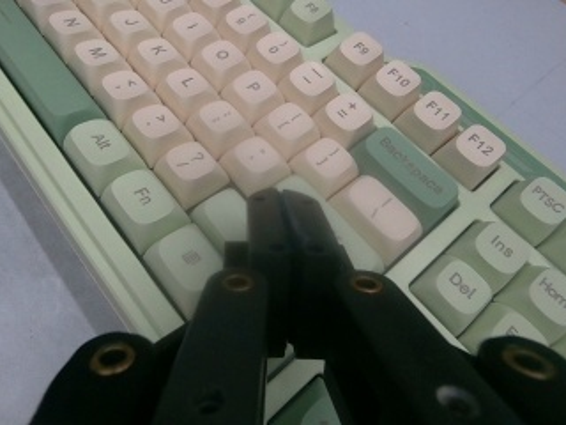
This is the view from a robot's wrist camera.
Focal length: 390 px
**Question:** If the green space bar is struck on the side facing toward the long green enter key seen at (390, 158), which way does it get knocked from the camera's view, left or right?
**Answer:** left

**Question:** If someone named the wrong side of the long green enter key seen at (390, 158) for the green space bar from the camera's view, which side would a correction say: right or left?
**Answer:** left

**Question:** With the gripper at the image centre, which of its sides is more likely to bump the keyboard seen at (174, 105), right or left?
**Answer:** left

